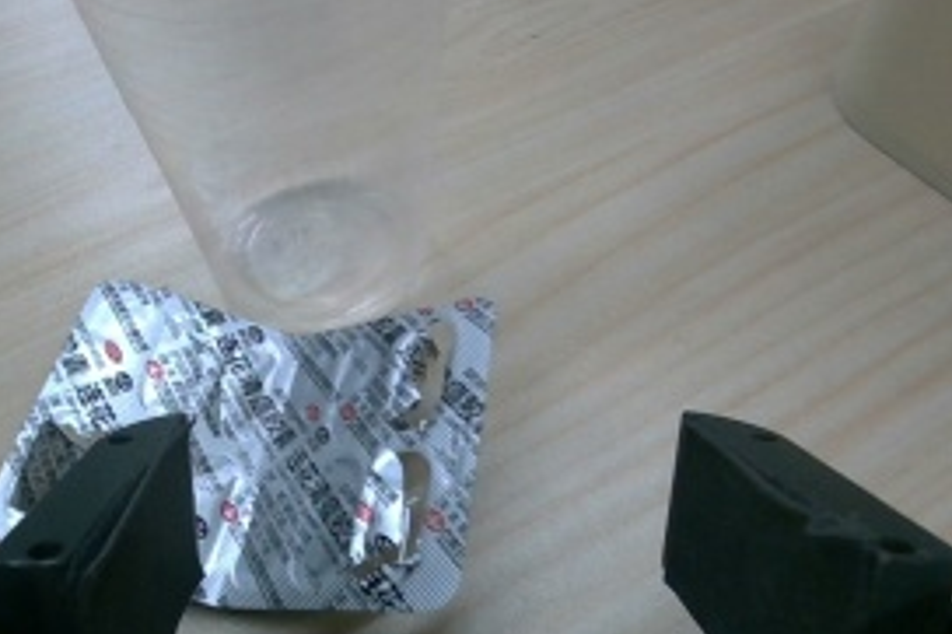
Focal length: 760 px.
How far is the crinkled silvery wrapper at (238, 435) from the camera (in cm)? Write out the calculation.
True size ≈ 5.4 cm
Edges: (231, 607), (243, 320)
Size in pixels = √((243 - 231)² + (607 - 320)²) = 287 px
Depth = focal length × true size / size in pixels = 760 × 5.4 / 287 = 14.3 cm
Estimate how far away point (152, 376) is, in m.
0.140
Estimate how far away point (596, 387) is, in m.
0.151
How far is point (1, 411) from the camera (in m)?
0.159
